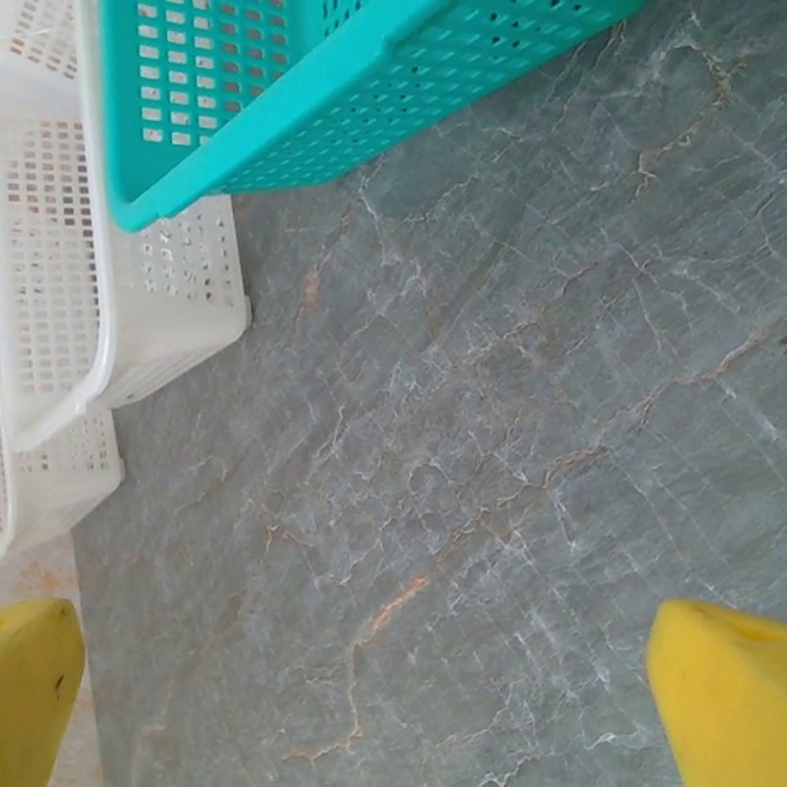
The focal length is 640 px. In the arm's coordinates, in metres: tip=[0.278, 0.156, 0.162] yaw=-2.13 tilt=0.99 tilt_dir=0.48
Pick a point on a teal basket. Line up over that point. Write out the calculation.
Teal basket: at (281, 105)
Spot straight below the gripper: (772, 506)
Offset right in the picture ≈ -0.091 m
Offset up in the picture ≈ 0.117 m
Picture right, in the arm's axes = (cos(yaw), sin(yaw)) = (cos(-2.13), sin(-2.13)) = (-0.531, -0.848)
Picture up, in the arm's axes = (-sin(yaw), cos(yaw)) = (0.848, -0.531)
Move = offset right × picture right + offset up × picture up = -0.091 × (-0.531, -0.848) + 0.117 × (0.848, -0.531) = (0.148, 0.015) m
New position = tip + move = (0.278, 0.156) + (0.148, 0.015) = (0.426, 0.171) m
Length of the move = √(0.148² + 0.015²) = 0.149 m
Already lined up (within 0.02 m)? 0.149 ≥ 0.02, so no
